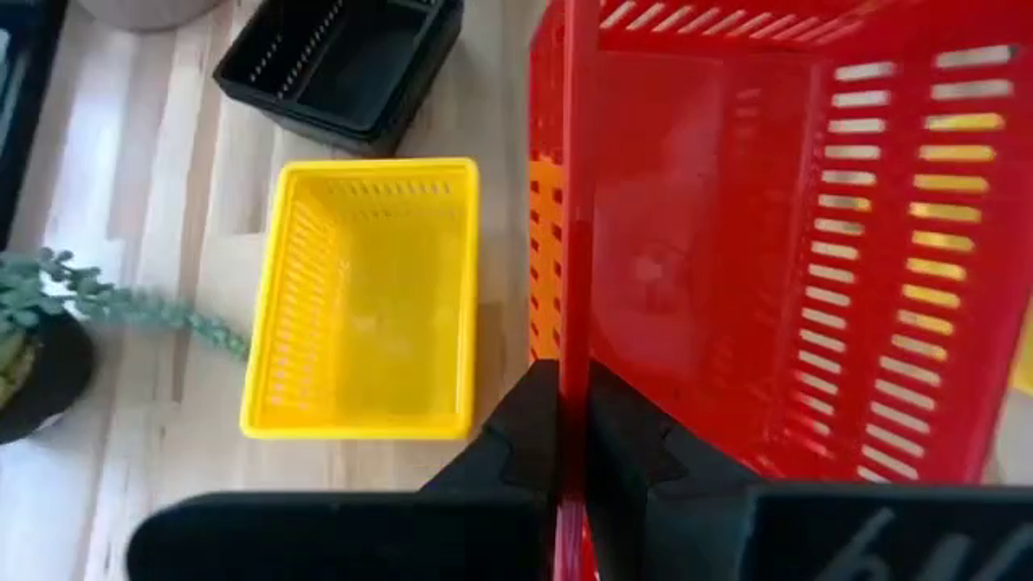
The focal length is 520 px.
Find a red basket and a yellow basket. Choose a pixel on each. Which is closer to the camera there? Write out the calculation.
Red basket: at (783, 154), depth ≈ 18.3 cm
Yellow basket: at (360, 365), depth ≈ 33.0 cm
Compare the depths: 18.3 < 33.0
Closer to the camera: red basket
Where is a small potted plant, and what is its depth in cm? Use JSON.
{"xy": [49, 354], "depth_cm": 29.0}
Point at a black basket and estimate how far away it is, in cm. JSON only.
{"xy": [331, 62], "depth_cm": 40.8}
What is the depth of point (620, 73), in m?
0.171
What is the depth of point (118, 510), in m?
0.309
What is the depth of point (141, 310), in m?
0.334
